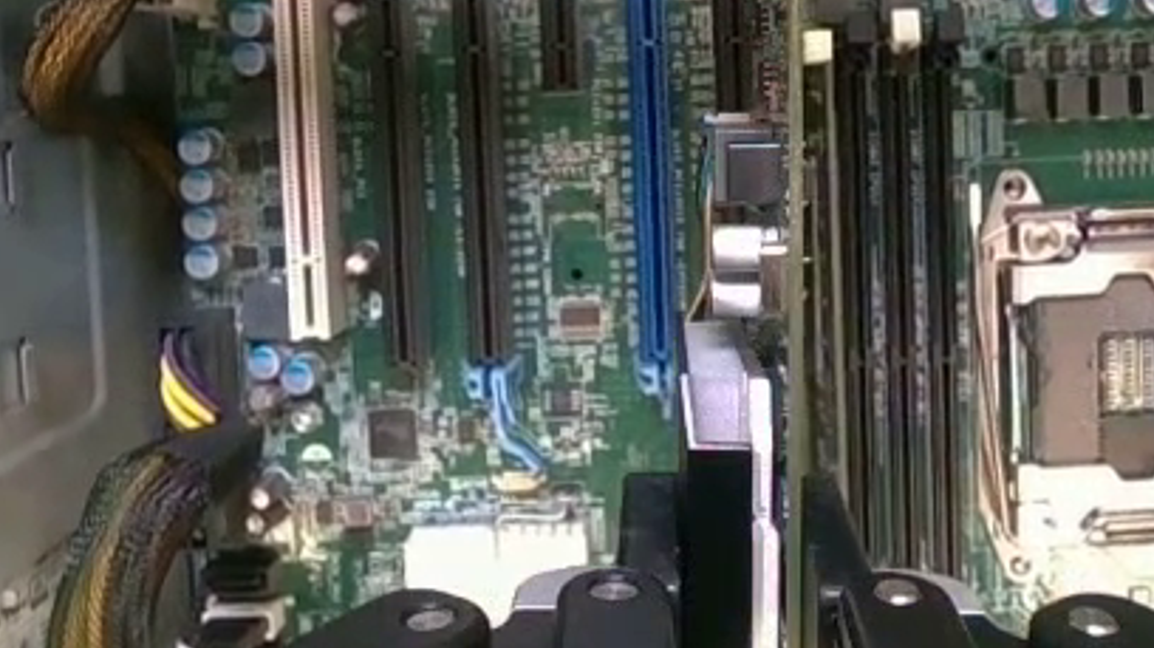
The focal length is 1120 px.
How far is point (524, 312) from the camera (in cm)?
27.2
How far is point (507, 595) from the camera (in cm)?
27.0
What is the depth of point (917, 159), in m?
0.27
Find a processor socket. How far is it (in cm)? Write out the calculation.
Location: (1132, 324)
Endpoints: (1127, 207), (1136, 541)
Apparent size = √((1136 − 1127)² + (541 − 207)²) = 334 px
Physical size ≈ 8.3 cm
Depth = focal length × physical size / apparent size = 1120 × 8.3 / 334 = 27.8 cm
